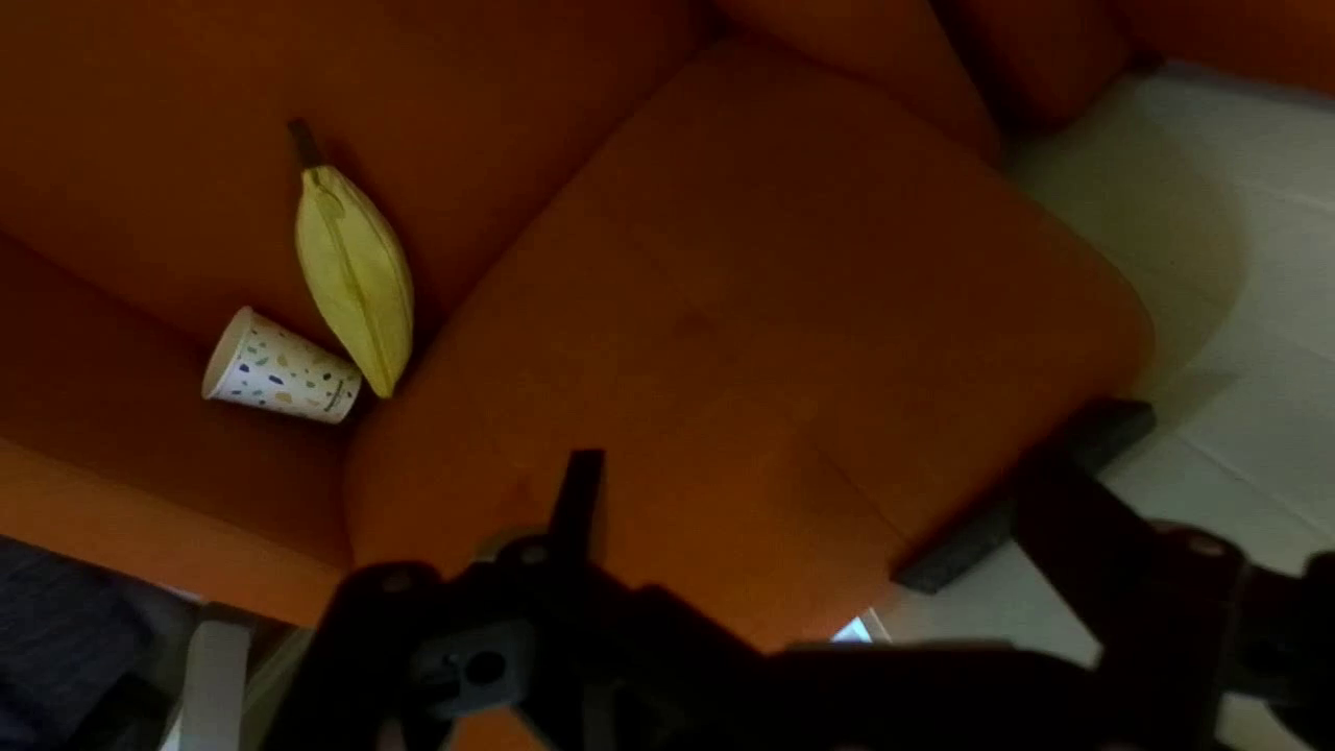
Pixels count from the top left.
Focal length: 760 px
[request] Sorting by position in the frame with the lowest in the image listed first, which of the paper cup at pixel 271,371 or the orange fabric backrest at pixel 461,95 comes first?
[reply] the paper cup
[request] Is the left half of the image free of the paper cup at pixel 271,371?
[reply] no
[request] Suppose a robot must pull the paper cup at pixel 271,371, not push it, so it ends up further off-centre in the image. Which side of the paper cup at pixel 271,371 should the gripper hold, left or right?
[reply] left
